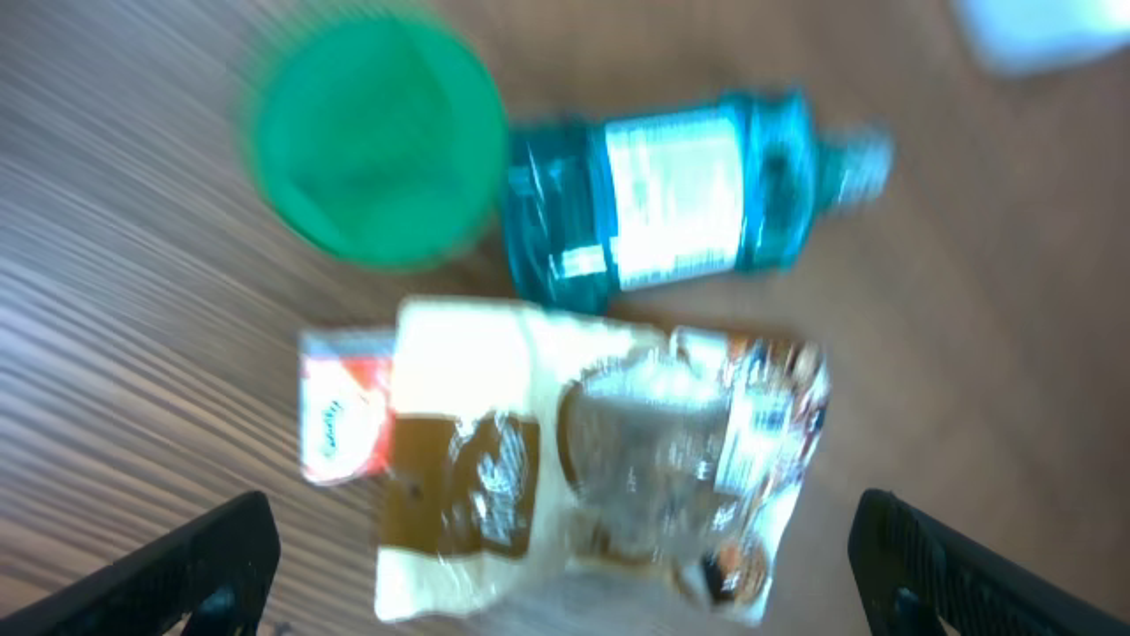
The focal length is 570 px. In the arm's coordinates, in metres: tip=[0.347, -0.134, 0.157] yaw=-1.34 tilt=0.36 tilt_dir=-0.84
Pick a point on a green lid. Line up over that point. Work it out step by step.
Green lid: pixel (375, 143)
Spot straight below the gripper: (449, 308)
Offset right in the picture ≈ -0.024 m
Offset up in the picture ≈ 0.060 m
Picture right, in the arm's axes = (cos(yaw), sin(yaw)) = (cos(-1.34), sin(-1.34)) = (0.229, -0.973)
Picture up, in the arm's axes = (-sin(yaw), cos(yaw)) = (0.973, 0.229)
Move = offset right × picture right + offset up × picture up = -0.024 × (0.229, -0.973) + 0.060 × (0.973, 0.229) = (0.053, 0.037) m
New position = tip + move = (0.347, -0.134) + (0.053, 0.037) = (0.400, -0.097) m
Length of the move = √(0.053² + 0.037²) = 0.065 m
Lined up before moving (within 0.02 m)? 0.065 ≥ 0.02, so no
